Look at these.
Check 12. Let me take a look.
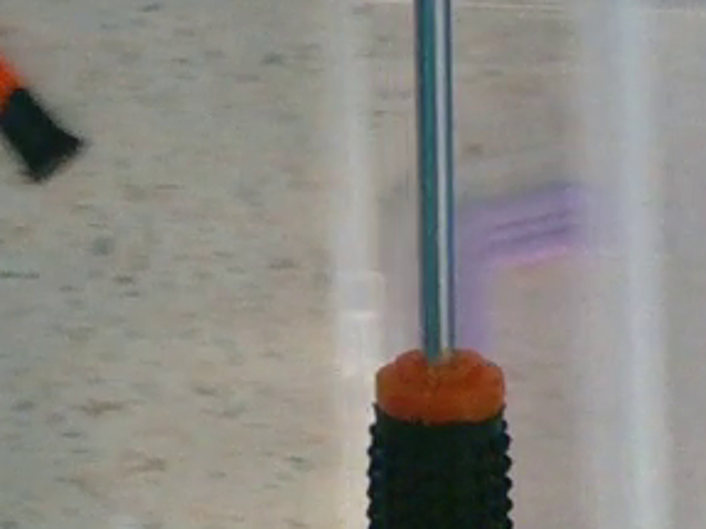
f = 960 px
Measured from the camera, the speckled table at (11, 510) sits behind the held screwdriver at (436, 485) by 5.9 inches.
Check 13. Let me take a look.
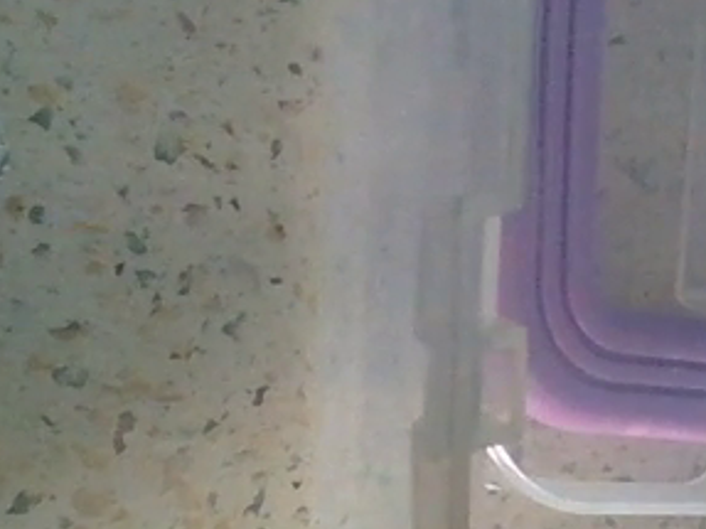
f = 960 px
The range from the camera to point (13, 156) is 4.2 inches.
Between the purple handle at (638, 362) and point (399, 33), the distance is 2.4 inches.
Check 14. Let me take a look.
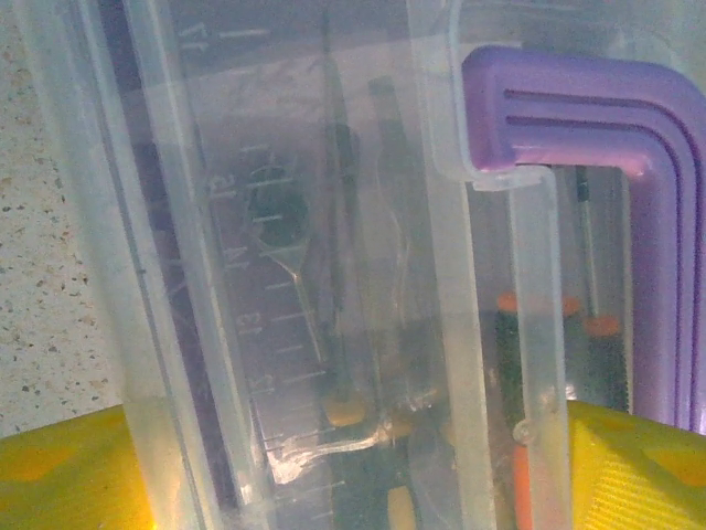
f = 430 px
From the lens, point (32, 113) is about 6.3 inches away.
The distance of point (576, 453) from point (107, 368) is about 7.0 inches.
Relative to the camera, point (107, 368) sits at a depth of 7.1 inches.
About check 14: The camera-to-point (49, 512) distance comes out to 2.2 inches.
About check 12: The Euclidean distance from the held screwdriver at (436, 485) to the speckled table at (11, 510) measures 7.0 inches.
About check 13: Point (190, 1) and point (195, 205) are 0.9 inches apart.
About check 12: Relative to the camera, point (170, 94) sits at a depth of 9.4 inches.
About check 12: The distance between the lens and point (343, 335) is 9.8 inches.
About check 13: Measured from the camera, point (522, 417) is 5.4 inches away.
